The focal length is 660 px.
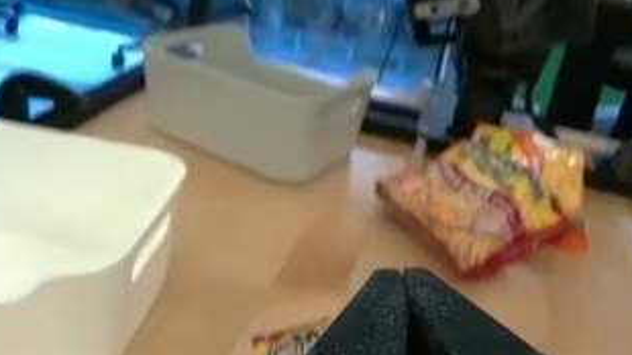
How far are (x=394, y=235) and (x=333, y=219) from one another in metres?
0.052

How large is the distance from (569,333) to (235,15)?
7.592 ft

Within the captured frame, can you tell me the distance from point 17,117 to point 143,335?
0.326m

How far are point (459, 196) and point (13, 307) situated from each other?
32.6cm

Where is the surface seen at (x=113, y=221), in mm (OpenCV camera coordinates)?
(-133, 29, 439)

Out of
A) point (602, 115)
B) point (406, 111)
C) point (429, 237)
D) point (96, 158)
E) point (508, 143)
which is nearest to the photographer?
point (96, 158)

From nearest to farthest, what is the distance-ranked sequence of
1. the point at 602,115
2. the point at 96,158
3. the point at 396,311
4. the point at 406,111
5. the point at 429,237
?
the point at 396,311 < the point at 96,158 < the point at 429,237 < the point at 406,111 < the point at 602,115

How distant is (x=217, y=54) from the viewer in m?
0.711

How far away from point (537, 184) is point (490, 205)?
54 millimetres

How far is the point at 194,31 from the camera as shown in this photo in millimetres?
699

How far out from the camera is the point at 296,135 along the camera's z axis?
563mm

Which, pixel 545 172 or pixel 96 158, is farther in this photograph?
pixel 545 172

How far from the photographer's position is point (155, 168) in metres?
0.416

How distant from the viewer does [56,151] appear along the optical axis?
0.427 meters

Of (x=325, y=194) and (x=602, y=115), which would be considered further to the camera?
(x=602, y=115)

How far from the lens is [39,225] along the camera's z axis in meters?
0.449

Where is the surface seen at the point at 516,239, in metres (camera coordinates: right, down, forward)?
(0.153, 0.047, 0.498)

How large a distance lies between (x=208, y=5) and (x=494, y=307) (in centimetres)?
209.1

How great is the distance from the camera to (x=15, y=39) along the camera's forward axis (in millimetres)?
3343

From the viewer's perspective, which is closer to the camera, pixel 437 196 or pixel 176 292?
pixel 176 292

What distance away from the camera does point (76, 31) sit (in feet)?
11.775

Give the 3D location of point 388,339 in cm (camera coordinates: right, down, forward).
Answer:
(0.9, 1.9, 7.8)

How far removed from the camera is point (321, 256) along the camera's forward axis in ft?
1.625
